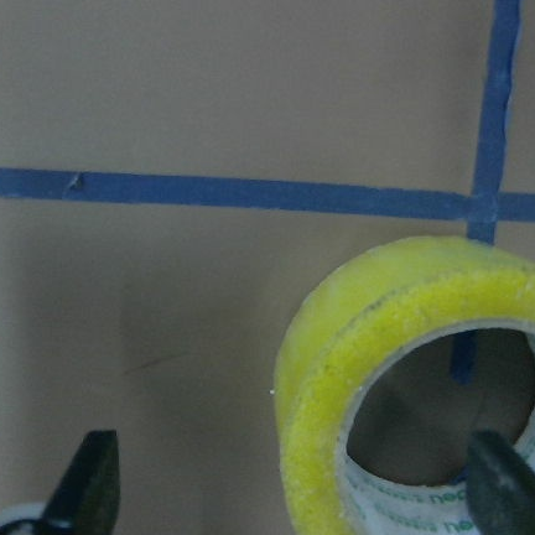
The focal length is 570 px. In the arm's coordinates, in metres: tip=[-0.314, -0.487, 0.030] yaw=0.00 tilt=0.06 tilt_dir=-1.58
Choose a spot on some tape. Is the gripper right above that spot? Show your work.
Tape: pixel (411, 292)
Spot straight below the gripper: (287, 445)
Offset right in the image ≈ 0.028 m
Offset up in the image ≈ 0.049 m
Image right, in the arm's axes = (cos(yaw), sin(yaw)) = (cos(0.00), sin(0.00)) = (1.000, 0.000)
Image up, in the arm's axes = (-sin(yaw), cos(yaw)) = (0.000, 1.000)
Move = offset right * image right + offset up * image up = 0.028 * (1.000, 0.000) + 0.049 * (0.000, 1.000) = (0.028, 0.049) m
Target = tip + move = (-0.314, -0.487) + (0.028, 0.049) = (-0.286, -0.438) m
Distance to move = sqrt(0.028^2 + 0.049^2) = 0.056 m
Lined up (within 0.02 m)? 0.056 >= 0.02, so no
